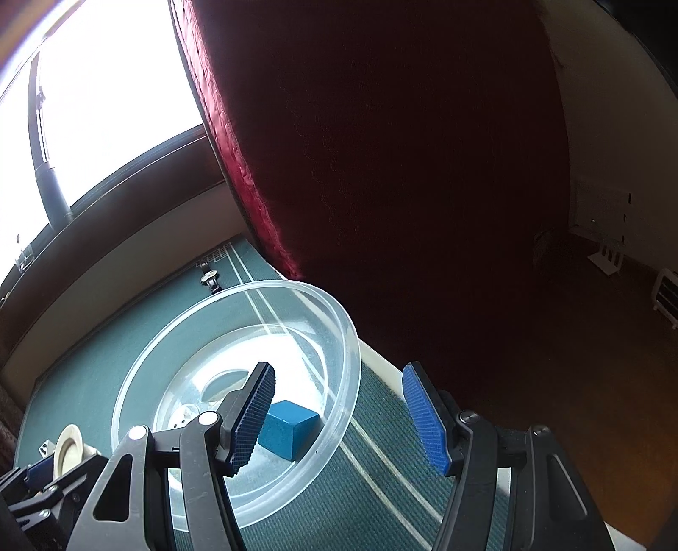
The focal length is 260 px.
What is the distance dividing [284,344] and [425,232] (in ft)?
0.978

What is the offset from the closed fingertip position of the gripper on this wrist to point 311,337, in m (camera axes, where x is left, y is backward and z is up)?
(0.027, -0.093, 0.003)

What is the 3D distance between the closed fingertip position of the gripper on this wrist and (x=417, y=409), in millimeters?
45

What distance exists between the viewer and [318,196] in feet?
1.017

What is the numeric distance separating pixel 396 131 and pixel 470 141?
19.1 cm

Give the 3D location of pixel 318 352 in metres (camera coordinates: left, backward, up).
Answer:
(0.019, -0.208, -0.044)

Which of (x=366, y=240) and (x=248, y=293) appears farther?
(x=366, y=240)

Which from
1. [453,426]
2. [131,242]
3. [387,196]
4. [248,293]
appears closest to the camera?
[453,426]

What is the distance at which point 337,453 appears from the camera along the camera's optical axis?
0.457 feet

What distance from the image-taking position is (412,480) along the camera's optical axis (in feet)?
0.377

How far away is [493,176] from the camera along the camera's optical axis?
1.474 ft

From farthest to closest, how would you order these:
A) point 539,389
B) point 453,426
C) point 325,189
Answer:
point 539,389 → point 325,189 → point 453,426

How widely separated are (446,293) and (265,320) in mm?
372

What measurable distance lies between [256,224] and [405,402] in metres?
0.375

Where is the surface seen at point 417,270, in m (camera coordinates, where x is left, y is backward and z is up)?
(-0.128, -0.427, 0.047)

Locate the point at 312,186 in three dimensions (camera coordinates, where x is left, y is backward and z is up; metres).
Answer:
(0.037, -0.302, 0.139)

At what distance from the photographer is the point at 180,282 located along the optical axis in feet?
1.392

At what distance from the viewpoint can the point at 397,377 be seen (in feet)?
0.572

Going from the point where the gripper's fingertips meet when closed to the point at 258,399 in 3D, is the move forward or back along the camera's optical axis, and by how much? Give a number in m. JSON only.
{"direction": "back", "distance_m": 0.033}

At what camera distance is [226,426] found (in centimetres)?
7.2

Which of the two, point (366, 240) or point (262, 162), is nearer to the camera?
point (262, 162)

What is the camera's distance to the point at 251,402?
3.47 inches

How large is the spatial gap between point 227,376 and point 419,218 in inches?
13.64

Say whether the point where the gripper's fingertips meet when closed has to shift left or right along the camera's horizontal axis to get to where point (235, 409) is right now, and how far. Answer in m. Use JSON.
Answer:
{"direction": "left", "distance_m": 0.039}

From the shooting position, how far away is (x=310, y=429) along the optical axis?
152 millimetres

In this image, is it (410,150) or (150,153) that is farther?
(150,153)

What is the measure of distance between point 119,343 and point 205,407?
0.292m
